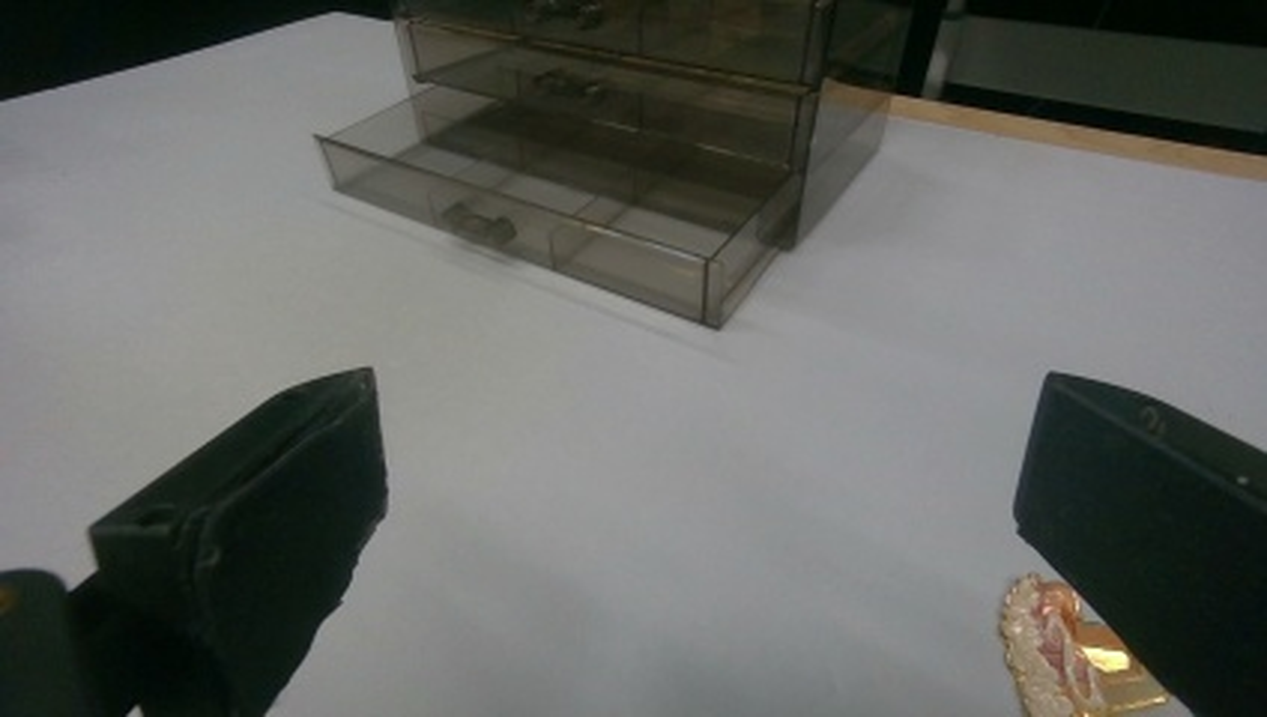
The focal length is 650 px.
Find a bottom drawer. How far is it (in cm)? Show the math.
Position in the image: (658, 216)
Opposite edges: (318, 138), (776, 253)
Apparent span = sqrt((776 - 318)**2 + (253 - 138)**2) = 472 px
Real span ~ 22.9 cm
Distance = focal length * real span / apparent span = 650 * 22.9 / 472 = 31.5 cm
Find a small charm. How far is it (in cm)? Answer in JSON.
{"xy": [1080, 679], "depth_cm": 14.6}
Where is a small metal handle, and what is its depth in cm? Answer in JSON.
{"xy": [485, 231], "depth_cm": 28.1}
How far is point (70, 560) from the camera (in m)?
0.180
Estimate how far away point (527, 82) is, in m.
0.316
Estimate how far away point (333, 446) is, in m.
0.072
